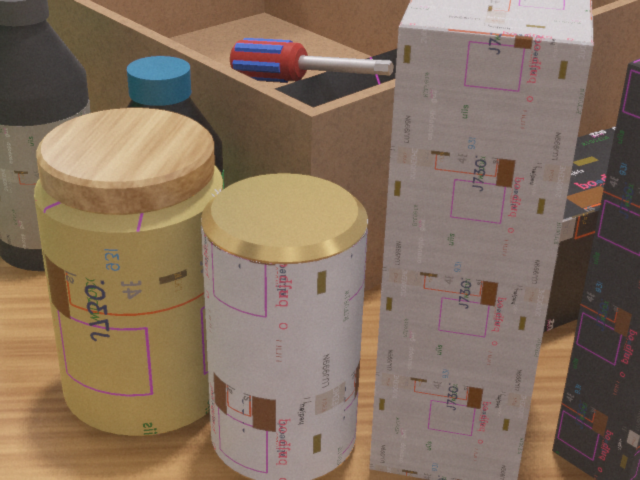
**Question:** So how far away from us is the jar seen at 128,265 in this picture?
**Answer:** Estimated at 15.7 inches.

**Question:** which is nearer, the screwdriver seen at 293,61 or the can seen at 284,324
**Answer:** I'd say the can.

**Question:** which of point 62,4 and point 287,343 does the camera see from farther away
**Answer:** Farther: point 62,4

